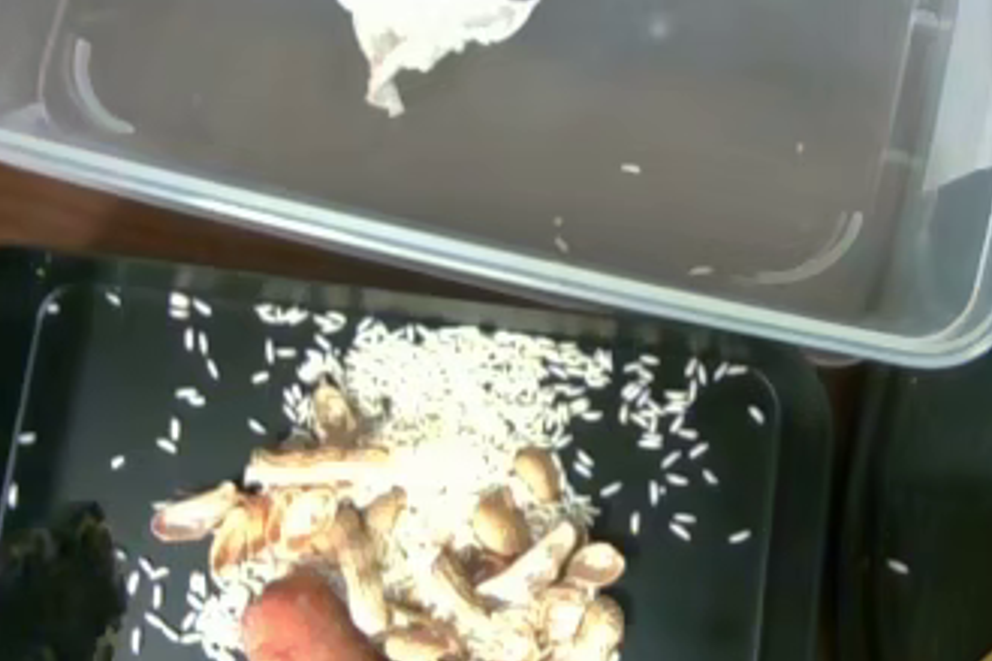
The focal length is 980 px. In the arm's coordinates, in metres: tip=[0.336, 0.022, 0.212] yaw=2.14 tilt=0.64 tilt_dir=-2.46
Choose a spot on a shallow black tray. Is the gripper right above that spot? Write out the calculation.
Shallow black tray: pixel (52, 363)
Spot straight below the gripper: (655, 434)
Gap right in the image ≈ -0.203 m
Gap up in the image ≈ 0.021 m
Image right, in the arm's axes = (cos(yaw), sin(yaw)) = (cos(2.14), sin(2.14)) = (-0.539, 0.842)
Image up, in the arm's axes = (-sin(yaw), cos(yaw)) = (-0.842, -0.539)
Move = gap right · image right + gap up · image up = -0.203 · (-0.539, 0.842) + 0.021 · (-0.842, -0.539) = (0.092, -0.182) m
New position = tip + move = (0.336, 0.022) + (0.092, -0.182) = (0.428, -0.160) m
Length of the move = √(0.092² + (-0.182)²) = 0.204 m
Lined up (within 0.02 m)? 0.204 ≥ 0.02, so no
